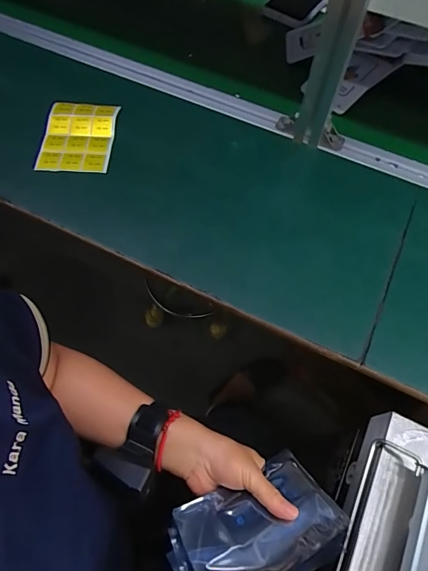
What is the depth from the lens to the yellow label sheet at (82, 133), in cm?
55.7
